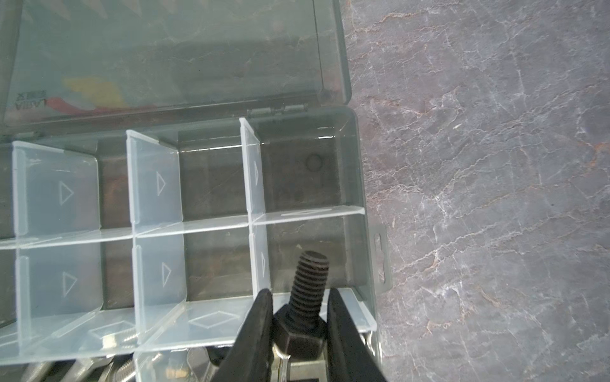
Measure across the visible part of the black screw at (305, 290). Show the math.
Physical size ≈ 1.0 cm
Endpoints: (292, 288), (323, 294)
Size in the image = √((323 − 292)² + (294 − 288)²) = 32 px
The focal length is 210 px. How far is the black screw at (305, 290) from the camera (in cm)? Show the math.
Distance = focal length × physical size ÷ size in the image = 210 × 1.0 ÷ 32 = 6.6 cm
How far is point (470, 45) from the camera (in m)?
0.20
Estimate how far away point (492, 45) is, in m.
0.20
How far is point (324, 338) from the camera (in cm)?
6.9
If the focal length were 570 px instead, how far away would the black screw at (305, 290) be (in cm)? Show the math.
Distance = focal length × physical size ÷ size in the image = 570 × 1.0 ÷ 32 = 17.8 cm
